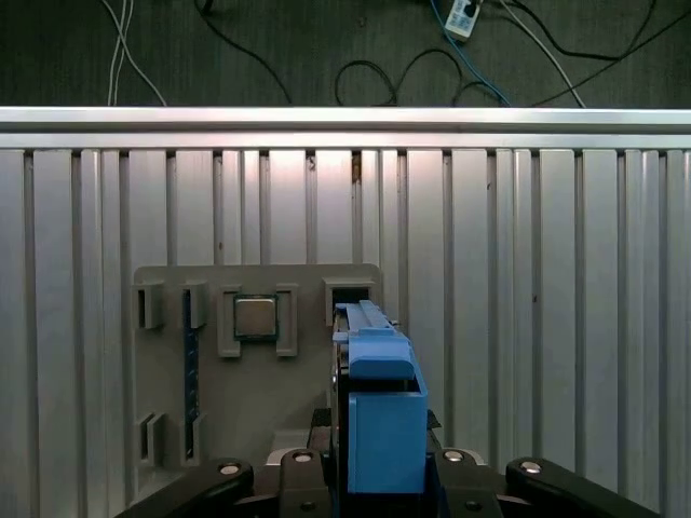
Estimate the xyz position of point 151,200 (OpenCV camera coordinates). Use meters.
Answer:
(-0.165, -0.055, 0.367)

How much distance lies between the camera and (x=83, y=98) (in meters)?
1.178

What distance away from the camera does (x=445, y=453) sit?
4.55 inches

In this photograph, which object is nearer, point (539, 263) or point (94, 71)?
point (539, 263)

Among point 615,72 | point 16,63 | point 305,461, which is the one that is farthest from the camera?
point 615,72

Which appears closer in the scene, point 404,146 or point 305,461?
point 305,461

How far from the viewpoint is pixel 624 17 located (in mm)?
1250

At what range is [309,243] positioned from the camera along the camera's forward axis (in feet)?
1.228

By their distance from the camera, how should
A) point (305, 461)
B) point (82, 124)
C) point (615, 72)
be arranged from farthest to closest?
point (615, 72)
point (82, 124)
point (305, 461)

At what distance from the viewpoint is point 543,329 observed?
383 millimetres

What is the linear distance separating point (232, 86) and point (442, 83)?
1.944ft

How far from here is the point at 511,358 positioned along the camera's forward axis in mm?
382

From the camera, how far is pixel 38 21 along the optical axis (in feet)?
3.847

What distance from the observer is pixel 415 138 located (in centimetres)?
37.6

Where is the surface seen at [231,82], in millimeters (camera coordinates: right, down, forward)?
(-311, -507, 1191)

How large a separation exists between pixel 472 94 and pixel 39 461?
1254mm

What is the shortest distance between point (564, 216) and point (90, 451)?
464 millimetres

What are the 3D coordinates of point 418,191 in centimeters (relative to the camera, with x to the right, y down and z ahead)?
(6.6, -6.4, 37.8)

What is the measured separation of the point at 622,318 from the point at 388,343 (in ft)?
1.180

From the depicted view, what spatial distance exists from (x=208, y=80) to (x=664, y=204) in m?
1.139

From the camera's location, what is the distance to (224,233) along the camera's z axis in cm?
37.0

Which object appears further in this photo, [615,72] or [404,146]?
[615,72]

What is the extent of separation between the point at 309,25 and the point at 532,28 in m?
0.648
